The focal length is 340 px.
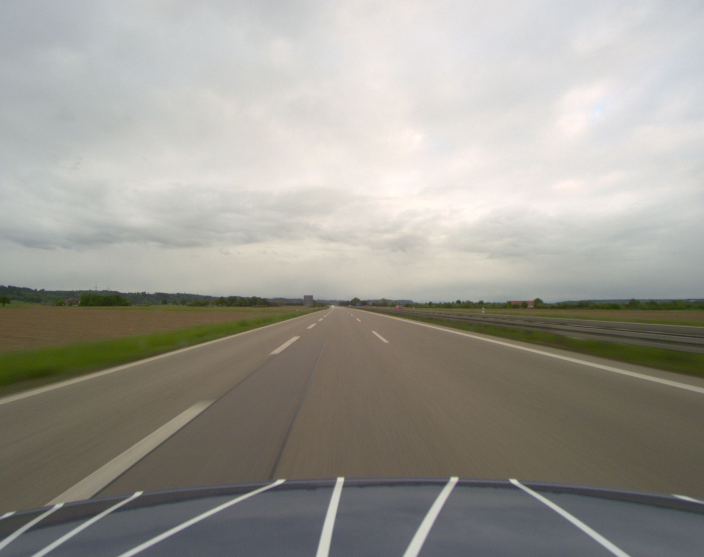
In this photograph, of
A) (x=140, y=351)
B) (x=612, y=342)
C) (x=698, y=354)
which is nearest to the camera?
(x=698, y=354)

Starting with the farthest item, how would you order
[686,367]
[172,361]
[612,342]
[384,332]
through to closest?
1. [384,332]
2. [172,361]
3. [612,342]
4. [686,367]

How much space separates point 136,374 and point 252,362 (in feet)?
9.83

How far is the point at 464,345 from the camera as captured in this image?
1252 cm

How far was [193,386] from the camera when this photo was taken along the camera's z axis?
22.8 feet

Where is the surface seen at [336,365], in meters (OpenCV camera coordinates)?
(-0.45, 2.40, 9.09)

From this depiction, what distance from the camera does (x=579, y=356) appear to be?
31.4ft

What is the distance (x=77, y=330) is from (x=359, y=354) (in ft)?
124

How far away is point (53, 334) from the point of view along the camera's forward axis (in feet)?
97.5

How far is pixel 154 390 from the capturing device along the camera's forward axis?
666 centimetres

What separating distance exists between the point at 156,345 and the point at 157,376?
17.4 feet

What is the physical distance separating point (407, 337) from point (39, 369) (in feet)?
42.6

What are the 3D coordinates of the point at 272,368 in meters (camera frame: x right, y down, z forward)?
(-2.14, 2.43, 8.79)

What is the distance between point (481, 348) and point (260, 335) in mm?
12377

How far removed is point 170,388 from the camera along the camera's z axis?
681cm

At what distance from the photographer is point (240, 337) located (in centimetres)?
1801

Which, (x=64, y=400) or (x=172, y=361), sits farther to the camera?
(x=172, y=361)

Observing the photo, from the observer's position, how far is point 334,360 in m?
9.83

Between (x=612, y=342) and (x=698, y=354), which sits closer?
(x=698, y=354)

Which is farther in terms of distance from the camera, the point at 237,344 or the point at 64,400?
the point at 237,344

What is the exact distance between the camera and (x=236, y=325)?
911 inches

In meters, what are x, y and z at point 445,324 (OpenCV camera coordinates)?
(6.15, 3.08, 22.16)

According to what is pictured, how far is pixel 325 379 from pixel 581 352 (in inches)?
306
